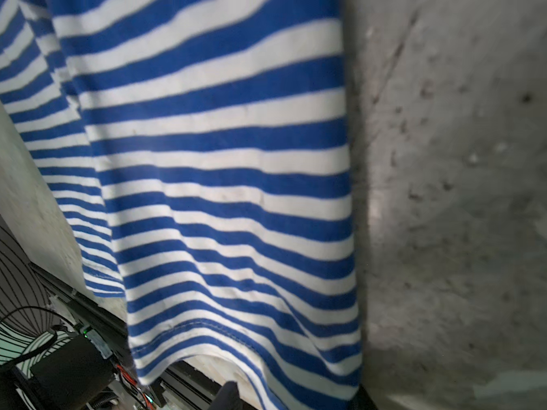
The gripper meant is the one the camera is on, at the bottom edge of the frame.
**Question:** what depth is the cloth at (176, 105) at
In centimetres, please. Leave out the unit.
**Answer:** 6.5

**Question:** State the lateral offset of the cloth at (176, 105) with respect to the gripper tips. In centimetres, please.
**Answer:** 2.6 to the left

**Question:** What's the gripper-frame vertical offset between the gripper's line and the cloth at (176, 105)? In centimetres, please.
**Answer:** 8.5 up

